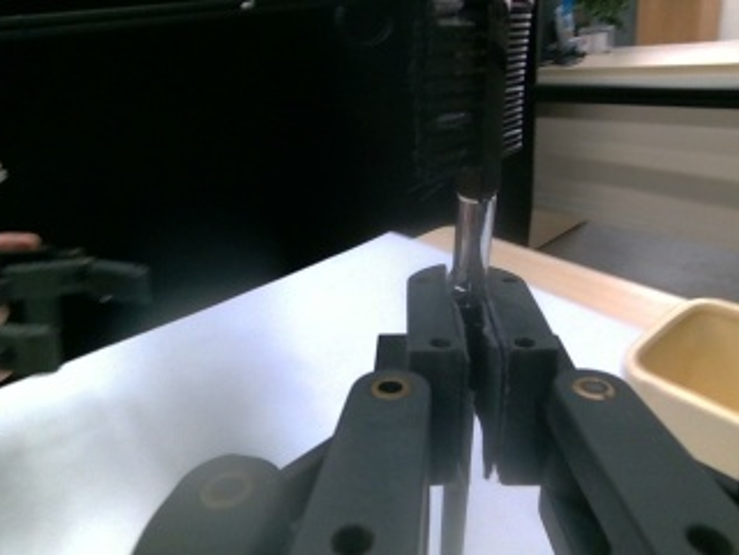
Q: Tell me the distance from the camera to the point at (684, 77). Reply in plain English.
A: 97.9 cm or so.
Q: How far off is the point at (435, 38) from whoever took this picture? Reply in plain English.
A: I'd say 7.7 cm.
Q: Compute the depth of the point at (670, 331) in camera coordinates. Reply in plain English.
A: Looks like 23.1 cm.
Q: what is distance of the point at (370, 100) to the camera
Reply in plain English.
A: Approximately 144.2 cm.
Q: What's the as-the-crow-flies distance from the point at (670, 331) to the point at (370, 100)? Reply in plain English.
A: Just about 133.1 cm.
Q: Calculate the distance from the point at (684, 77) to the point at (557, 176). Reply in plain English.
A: About 66.7 cm.
